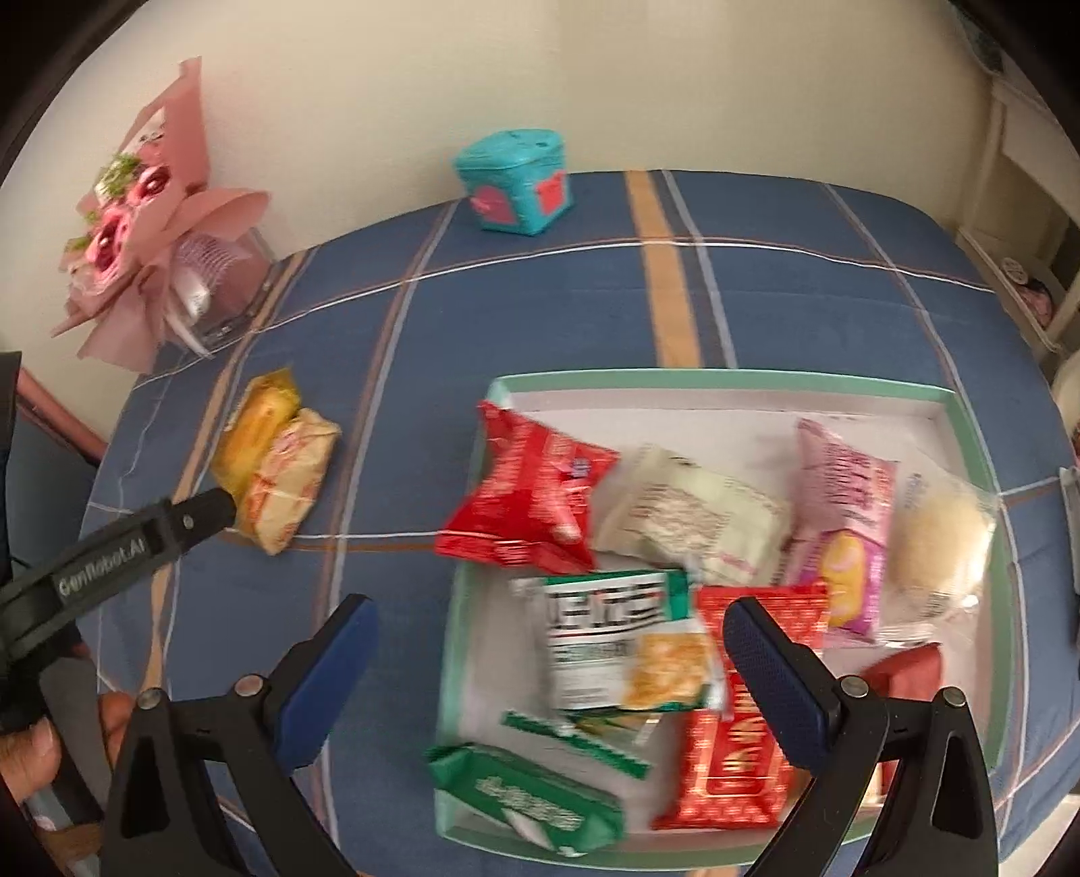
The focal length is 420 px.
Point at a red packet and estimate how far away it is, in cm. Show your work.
Pixel: (534, 500)
Edge pixels: (509, 568), (556, 430)
Size in pixels = sqrt((556 - 509)^2 + (568 - 430)^2) = 146 px
True size: about 6.1 cm
Distance from the camera = focal length * true size / size in pixels = 420 * 6.1 / 146 = 17.5 cm
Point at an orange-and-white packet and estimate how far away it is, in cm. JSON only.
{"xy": [287, 486], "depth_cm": 22.4}
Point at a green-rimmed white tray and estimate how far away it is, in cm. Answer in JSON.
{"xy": [709, 382], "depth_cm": 20.1}
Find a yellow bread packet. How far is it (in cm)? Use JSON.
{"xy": [260, 422], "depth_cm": 24.0}
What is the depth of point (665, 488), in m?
0.186
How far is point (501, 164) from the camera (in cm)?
25.8
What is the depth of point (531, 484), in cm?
16.3
